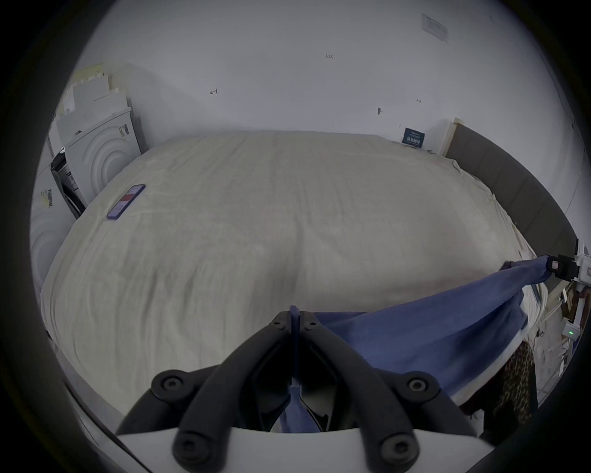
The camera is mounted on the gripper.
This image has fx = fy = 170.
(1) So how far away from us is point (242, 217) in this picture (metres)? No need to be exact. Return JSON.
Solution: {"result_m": 0.34}
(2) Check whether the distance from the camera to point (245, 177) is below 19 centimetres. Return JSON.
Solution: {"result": false}
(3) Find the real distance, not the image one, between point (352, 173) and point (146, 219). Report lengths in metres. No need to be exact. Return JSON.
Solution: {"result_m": 0.58}
